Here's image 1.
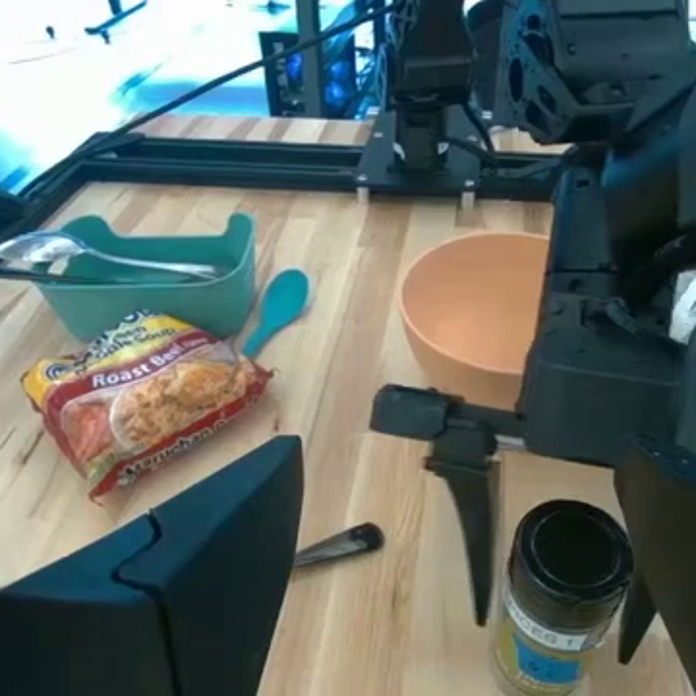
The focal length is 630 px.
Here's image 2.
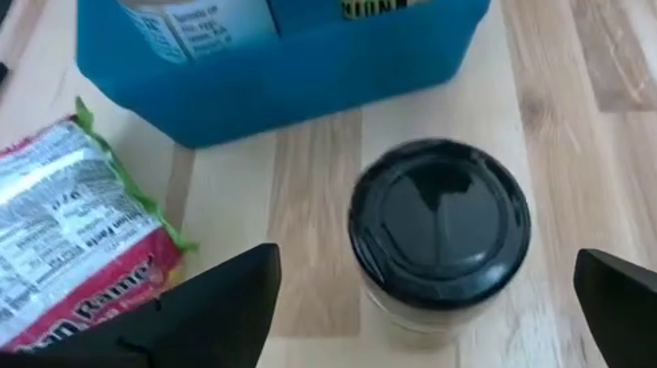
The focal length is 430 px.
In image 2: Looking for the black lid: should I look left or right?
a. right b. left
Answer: a.
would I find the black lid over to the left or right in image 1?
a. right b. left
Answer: a.
